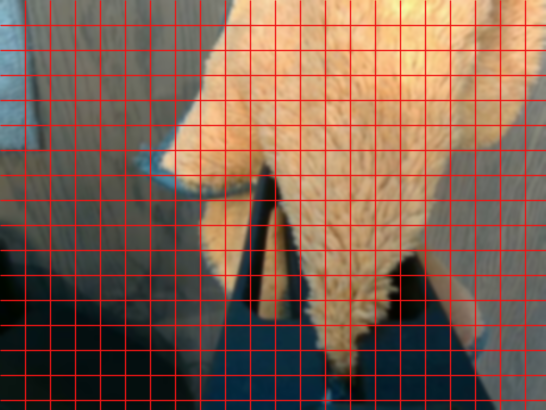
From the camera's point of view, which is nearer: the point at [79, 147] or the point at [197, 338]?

The point at [79, 147]

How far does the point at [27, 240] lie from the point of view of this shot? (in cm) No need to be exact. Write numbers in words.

Fifty-three centimetres

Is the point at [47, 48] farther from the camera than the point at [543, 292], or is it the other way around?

The point at [543, 292]

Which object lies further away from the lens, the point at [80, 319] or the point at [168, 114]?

The point at [80, 319]

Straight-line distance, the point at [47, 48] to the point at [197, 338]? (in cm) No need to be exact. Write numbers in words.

Thirty-four centimetres

